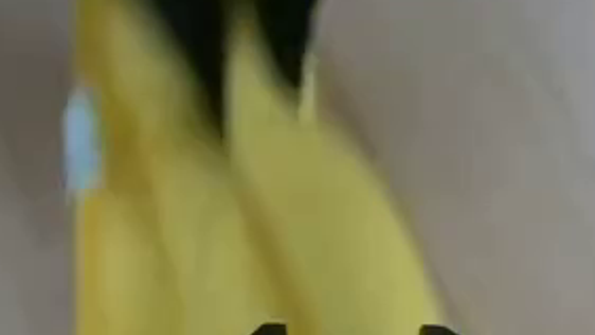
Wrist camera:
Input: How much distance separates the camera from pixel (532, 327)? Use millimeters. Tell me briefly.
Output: Its depth is about 181 mm.
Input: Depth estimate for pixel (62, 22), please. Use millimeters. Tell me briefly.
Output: That's 193 mm.
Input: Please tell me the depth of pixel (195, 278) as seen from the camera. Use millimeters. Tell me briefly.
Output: It's 170 mm away.
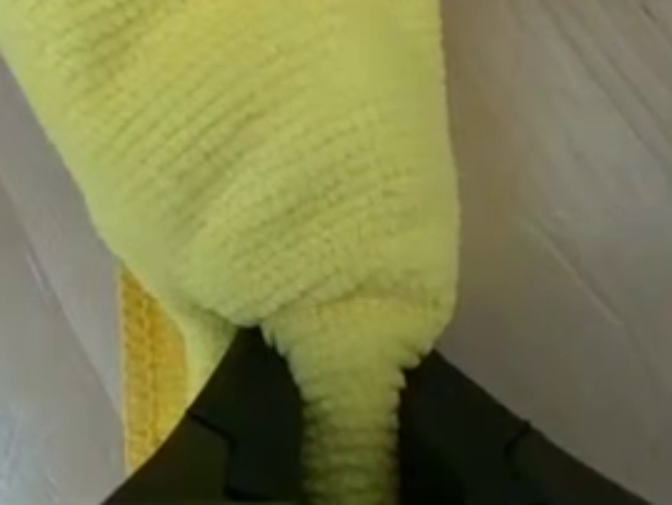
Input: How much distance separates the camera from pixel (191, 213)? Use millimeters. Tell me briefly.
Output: Its depth is about 91 mm.
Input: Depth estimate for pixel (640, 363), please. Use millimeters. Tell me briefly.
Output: That's 105 mm.
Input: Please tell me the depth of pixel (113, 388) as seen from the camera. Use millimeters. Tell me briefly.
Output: It's 130 mm away.
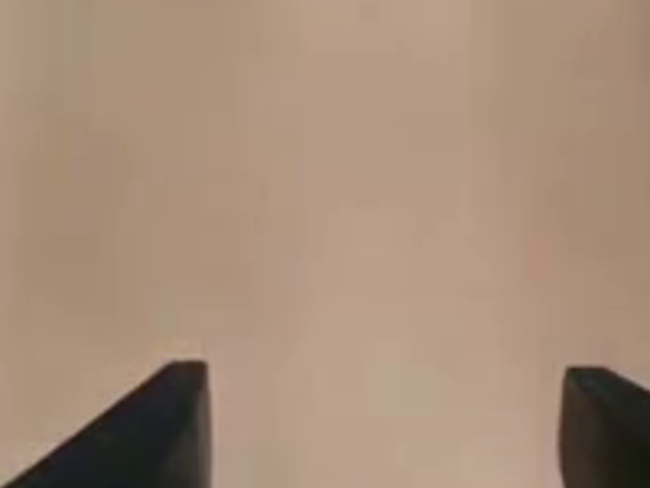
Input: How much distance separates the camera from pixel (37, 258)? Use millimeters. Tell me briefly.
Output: Its depth is about 275 mm.
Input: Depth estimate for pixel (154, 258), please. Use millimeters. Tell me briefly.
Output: That's 279 mm.
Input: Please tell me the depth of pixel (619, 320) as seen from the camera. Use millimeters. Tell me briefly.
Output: It's 290 mm away.
